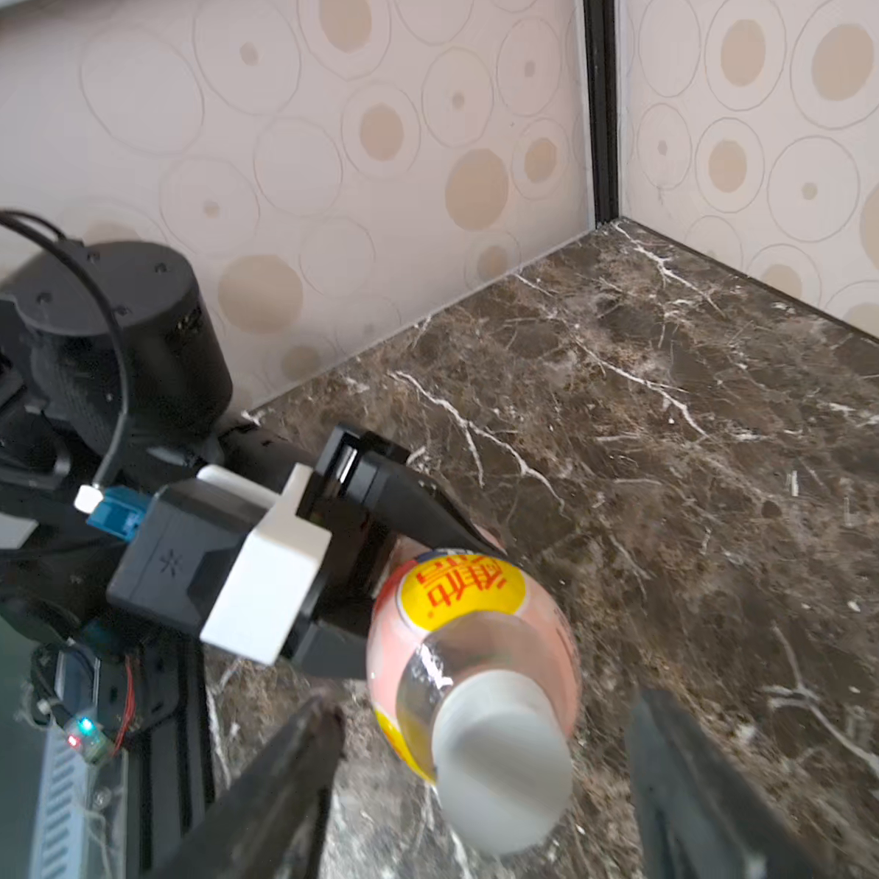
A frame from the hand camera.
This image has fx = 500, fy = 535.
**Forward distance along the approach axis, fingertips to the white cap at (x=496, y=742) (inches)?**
approximately 0.2 in

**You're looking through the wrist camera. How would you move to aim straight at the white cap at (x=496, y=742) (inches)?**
right: 0.1 in / down: 0.6 in

